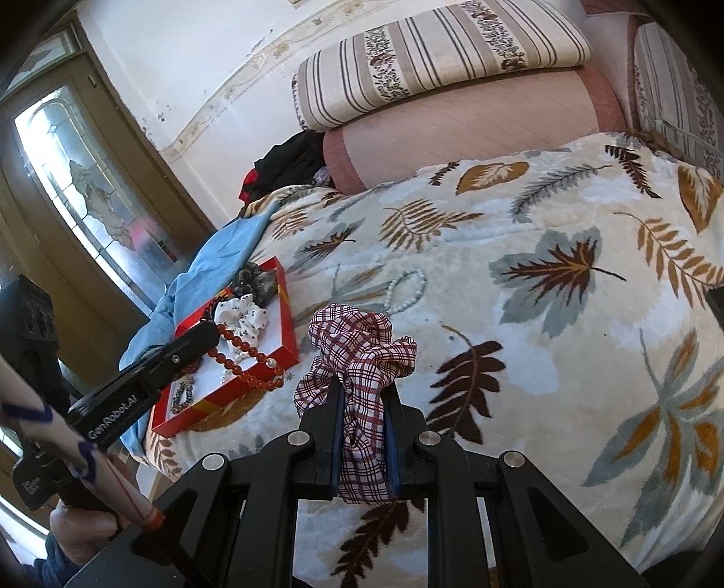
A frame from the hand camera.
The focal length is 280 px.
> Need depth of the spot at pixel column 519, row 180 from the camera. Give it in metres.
approx. 0.356 m
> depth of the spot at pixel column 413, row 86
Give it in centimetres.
approx. 42.9 cm
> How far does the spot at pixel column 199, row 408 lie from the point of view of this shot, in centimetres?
approx. 29.5 cm
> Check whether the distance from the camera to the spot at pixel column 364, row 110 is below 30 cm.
no
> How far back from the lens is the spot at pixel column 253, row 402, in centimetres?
approx. 28.7 cm
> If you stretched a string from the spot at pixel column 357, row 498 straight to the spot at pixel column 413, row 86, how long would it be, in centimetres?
approx. 65.1 cm
